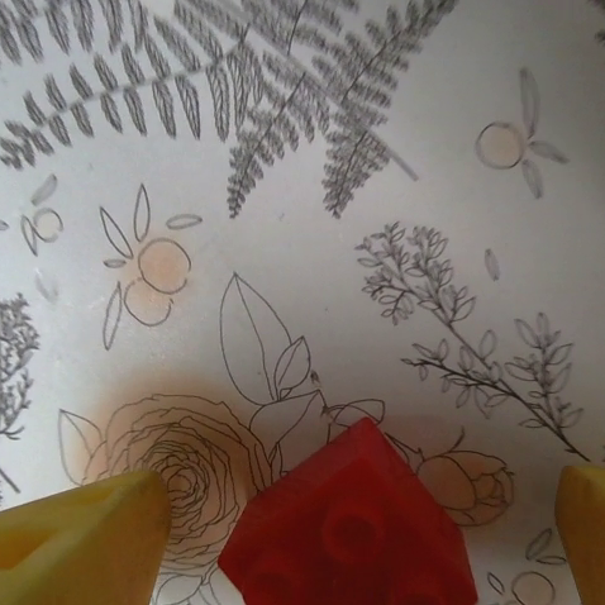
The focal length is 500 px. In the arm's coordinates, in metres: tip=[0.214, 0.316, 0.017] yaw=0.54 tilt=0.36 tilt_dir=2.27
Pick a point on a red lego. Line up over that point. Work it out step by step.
Red lego: at (347, 525)
Going straight down, the gripper lands at: (363, 491)
Offset right in the image ≈ -0.001 m
Offset up in the image ≈ 0.003 m
Image right, in the arm's axes = (cos(yaw), sin(yaw)) = (cos(0.54), sin(0.54)) = (0.858, 0.514)
Image up, in the arm's axes = (-sin(yaw), cos(yaw)) = (-0.514, 0.858)
Move = offset right · image right + offset up · image up = -0.001 · (0.858, 0.514) + 0.003 · (-0.514, 0.858) = (-0.002, 0.002) m
Target = tip + move = (0.214, 0.316) + (-0.002, 0.002) = (0.212, 0.318) m
Distance to move = √((-0.002)² + 0.002²) = 0.003 m
Already lined up (within 0.02 m)? 0.003 < 0.02, so yes
